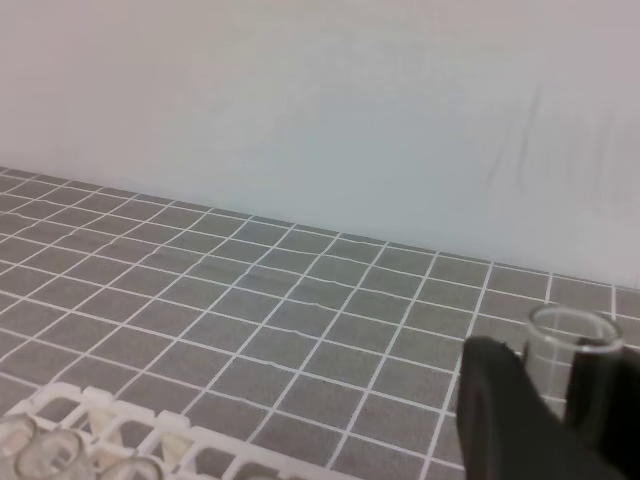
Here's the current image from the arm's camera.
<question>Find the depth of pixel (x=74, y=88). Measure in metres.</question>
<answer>0.664</answer>
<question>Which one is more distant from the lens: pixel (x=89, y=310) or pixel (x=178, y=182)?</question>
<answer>pixel (x=178, y=182)</answer>
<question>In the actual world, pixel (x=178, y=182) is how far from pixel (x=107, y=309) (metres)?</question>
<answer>0.226</answer>
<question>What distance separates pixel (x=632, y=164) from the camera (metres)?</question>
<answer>0.462</answer>
